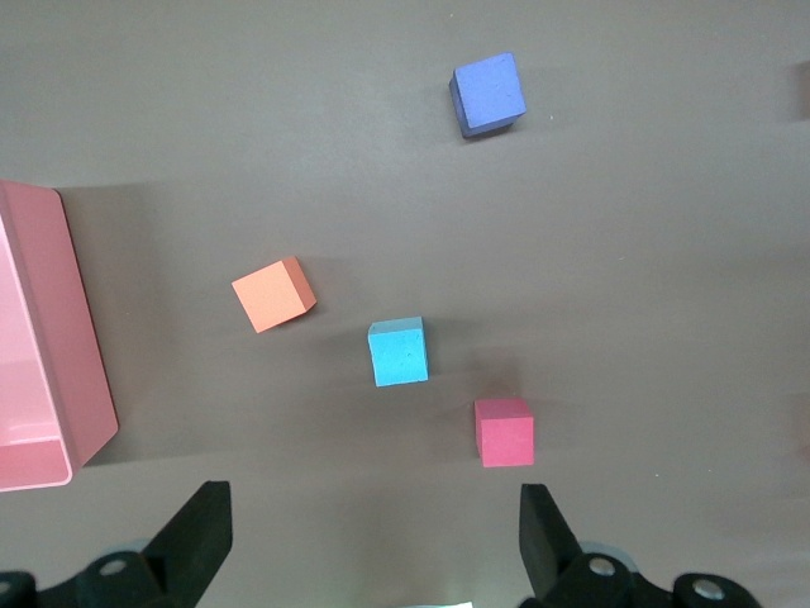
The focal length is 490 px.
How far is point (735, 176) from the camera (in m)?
0.550
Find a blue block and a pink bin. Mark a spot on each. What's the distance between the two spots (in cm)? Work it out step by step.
Blue block: at (395, 341), depth: about 52.0 cm
Pink bin: at (57, 414), depth: about 50.3 cm
Difference across the image: about 35.8 cm
Depth difference = 52.0 - 50.3 = 1.7 cm
Straight-line distance = sqrt(difference across the image^2 + depth difference^2) = sqrt(35.8^2 + 1.7^2) = 35.8 cm
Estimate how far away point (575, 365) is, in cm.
59.6
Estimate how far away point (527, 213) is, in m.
0.559
